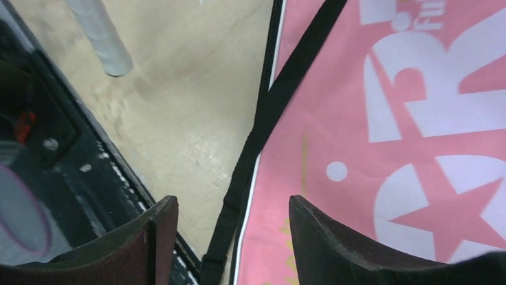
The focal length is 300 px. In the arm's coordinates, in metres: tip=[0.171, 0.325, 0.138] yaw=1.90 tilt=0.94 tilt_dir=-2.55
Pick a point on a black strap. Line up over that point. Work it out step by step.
Black strap: at (286, 82)
Where the gripper would land: (278, 188)
Offset right in the image: about 0.009 m
Offset up in the image: about 0.083 m
Image right, in the arm's axes = (cos(yaw), sin(yaw)) = (cos(1.90), sin(1.90)) = (-0.323, 0.946)
Image up, in the arm's axes = (-sin(yaw), cos(yaw)) = (-0.946, -0.323)
Move = offset right * image right + offset up * image up = 0.009 * (-0.323, 0.946) + 0.083 * (-0.946, -0.323) = (-0.081, -0.018) m
Goal = tip + move = (0.171, 0.325) + (-0.081, -0.018) = (0.090, 0.307) m
Distance to move = sqrt((-0.081)^2 + (-0.018)^2) = 0.083 m
Lined up already (within 0.02 m)? 0.083 >= 0.02, so no
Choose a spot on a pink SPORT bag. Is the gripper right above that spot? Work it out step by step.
Pink SPORT bag: at (395, 92)
Where the gripper would land: (278, 188)
Offset right in the image: about 0.089 m
Offset up in the image: about 0.072 m
Image right, in the arm's axes = (cos(yaw), sin(yaw)) = (cos(1.90), sin(1.90)) = (-0.323, 0.946)
Image up, in the arm's axes = (-sin(yaw), cos(yaw)) = (-0.946, -0.323)
Move = offset right * image right + offset up * image up = 0.089 * (-0.323, 0.946) + 0.072 * (-0.946, -0.323) = (-0.097, 0.061) m
Goal = tip + move = (0.171, 0.325) + (-0.097, 0.061) = (0.074, 0.386) m
Distance to move = sqrt((-0.097)^2 + 0.061^2) = 0.115 m
Lined up (within 0.02 m)? 0.115 >= 0.02, so no
